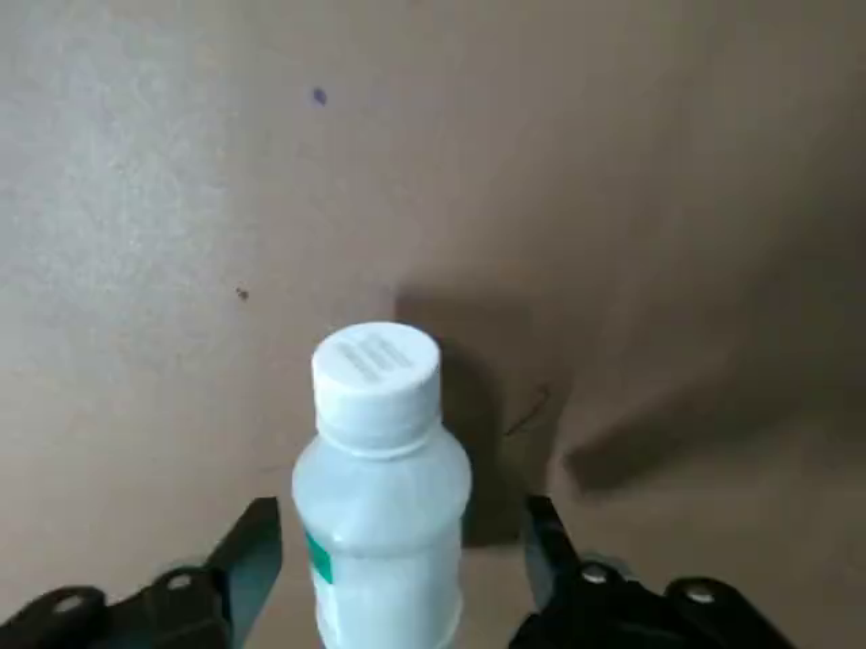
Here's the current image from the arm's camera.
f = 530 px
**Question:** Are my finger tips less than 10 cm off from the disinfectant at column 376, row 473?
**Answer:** Yes.

